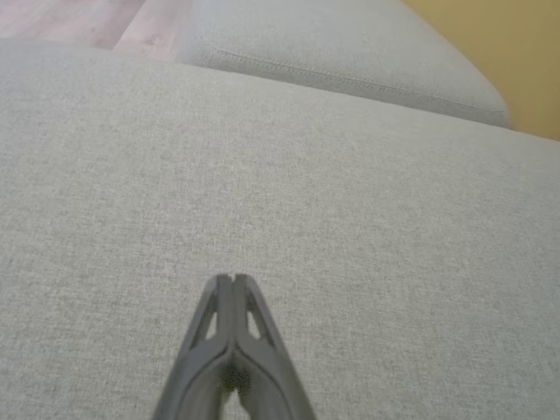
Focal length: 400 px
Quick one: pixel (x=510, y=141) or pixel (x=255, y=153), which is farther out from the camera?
Between pixel (x=255, y=153) and pixel (x=510, y=141), the object deeper in the scene is pixel (x=510, y=141).
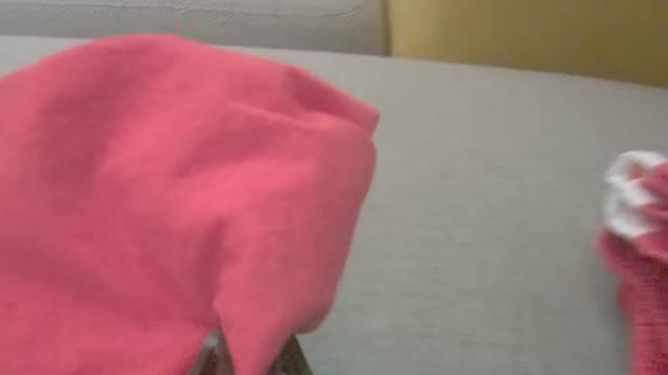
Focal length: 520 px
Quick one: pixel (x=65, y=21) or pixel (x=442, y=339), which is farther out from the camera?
Between pixel (x=442, y=339) and pixel (x=65, y=21), the object deeper in the scene is pixel (x=65, y=21).
